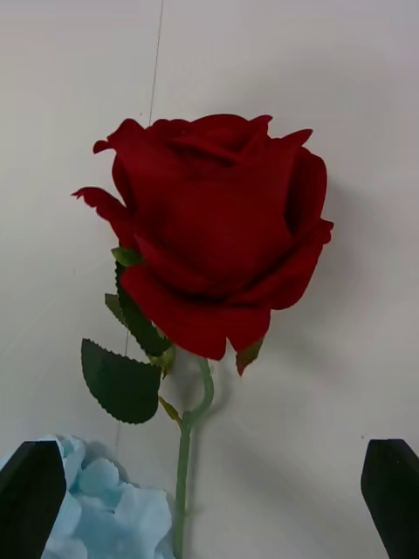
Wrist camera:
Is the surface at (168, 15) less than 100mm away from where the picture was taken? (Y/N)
N.
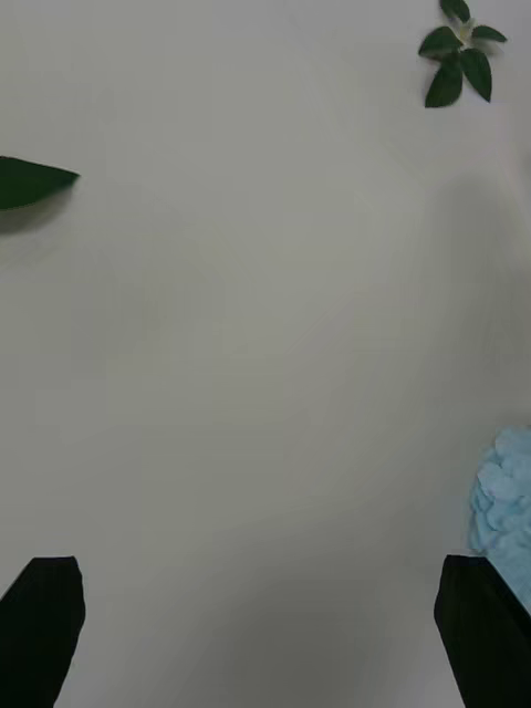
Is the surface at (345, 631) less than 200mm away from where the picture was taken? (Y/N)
N.
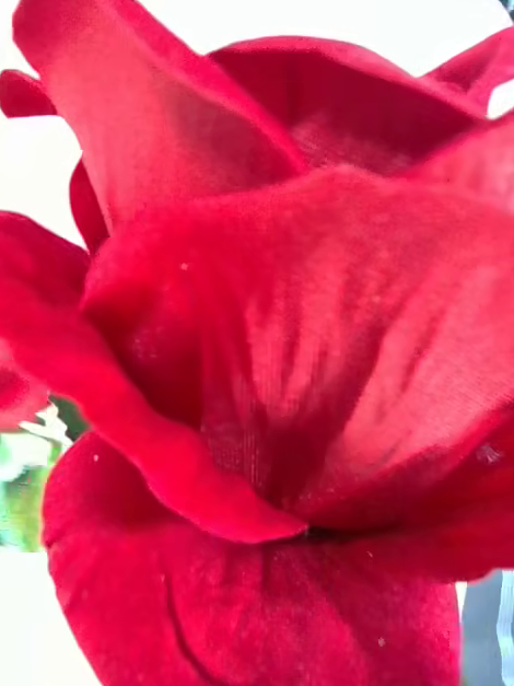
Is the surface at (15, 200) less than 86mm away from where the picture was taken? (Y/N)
N.
